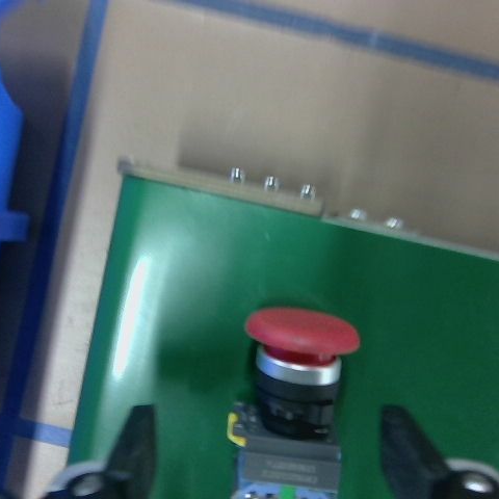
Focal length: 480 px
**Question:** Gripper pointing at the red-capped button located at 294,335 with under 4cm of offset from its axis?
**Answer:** yes

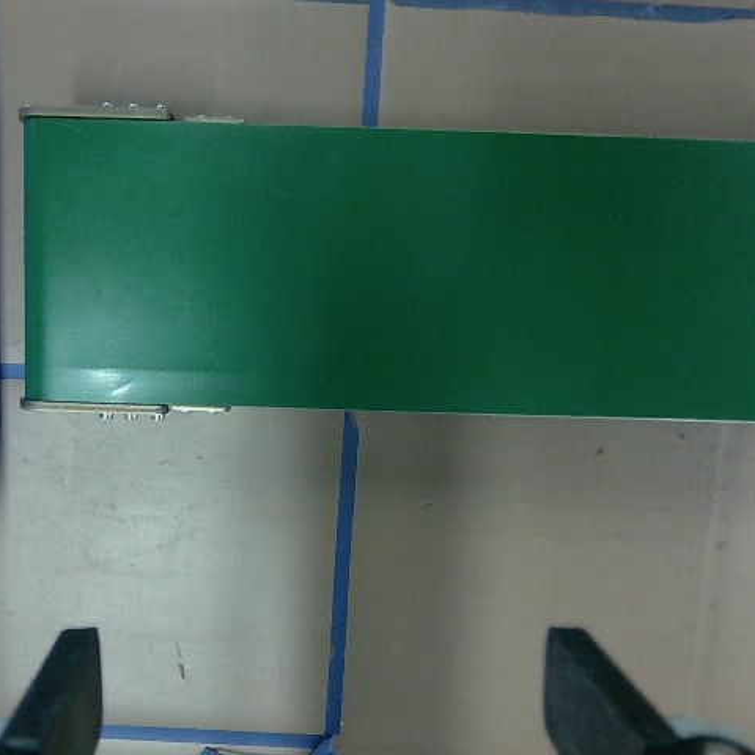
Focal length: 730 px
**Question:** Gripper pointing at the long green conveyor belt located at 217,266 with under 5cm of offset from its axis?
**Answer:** no

